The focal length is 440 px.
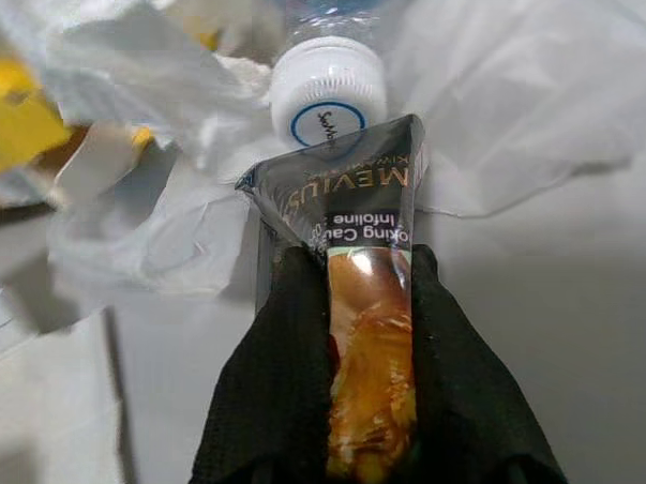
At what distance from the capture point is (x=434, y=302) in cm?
7.2

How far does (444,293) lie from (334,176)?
0.109ft

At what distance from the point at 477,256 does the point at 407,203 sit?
0.039m

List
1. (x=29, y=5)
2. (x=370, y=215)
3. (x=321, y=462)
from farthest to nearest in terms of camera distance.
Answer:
(x=29, y=5) > (x=370, y=215) > (x=321, y=462)

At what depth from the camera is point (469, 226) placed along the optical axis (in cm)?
11.5

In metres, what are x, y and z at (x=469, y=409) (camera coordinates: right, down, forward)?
(0.019, 0.022, 0.057)

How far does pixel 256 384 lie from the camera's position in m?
0.060

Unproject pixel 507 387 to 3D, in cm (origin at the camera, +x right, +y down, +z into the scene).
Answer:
(2.6, 2.0, 6.1)

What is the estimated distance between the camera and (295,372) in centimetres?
6.1

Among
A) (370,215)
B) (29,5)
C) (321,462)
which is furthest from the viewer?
(29,5)

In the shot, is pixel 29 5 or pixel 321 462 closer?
pixel 321 462

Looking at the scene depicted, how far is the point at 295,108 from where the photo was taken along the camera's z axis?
10.2cm

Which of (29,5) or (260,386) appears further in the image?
(29,5)

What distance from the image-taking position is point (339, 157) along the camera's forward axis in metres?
0.096

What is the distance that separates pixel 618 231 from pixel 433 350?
0.234ft

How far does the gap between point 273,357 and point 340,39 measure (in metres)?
0.080

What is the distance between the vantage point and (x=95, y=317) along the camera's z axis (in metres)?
0.145

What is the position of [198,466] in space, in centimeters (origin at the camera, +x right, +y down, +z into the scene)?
(-1.6, 2.9, 5.5)

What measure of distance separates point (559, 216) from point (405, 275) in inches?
2.32

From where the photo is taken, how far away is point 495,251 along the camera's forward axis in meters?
0.111

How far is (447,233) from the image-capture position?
11.7cm

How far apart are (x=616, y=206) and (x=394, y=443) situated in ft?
0.278

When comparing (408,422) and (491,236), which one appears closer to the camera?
(408,422)
